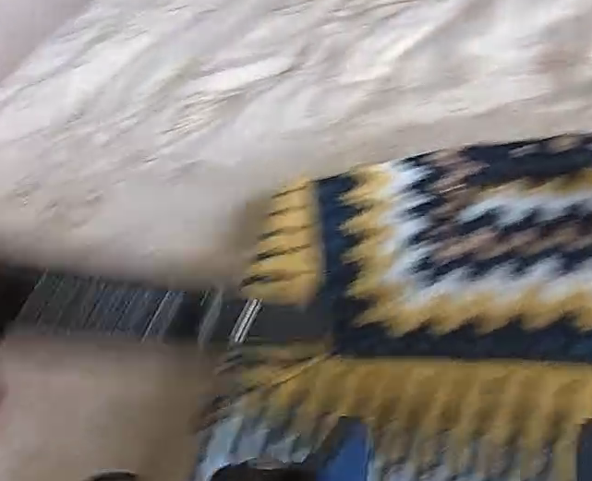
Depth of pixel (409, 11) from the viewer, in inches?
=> 20.8 in
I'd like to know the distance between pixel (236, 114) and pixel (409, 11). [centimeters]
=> 16.1 cm
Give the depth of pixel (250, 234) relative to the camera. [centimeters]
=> 40.1 cm
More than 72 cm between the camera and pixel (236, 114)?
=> Nope
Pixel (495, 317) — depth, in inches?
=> 9.4 in
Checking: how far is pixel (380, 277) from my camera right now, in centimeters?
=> 28.1 cm
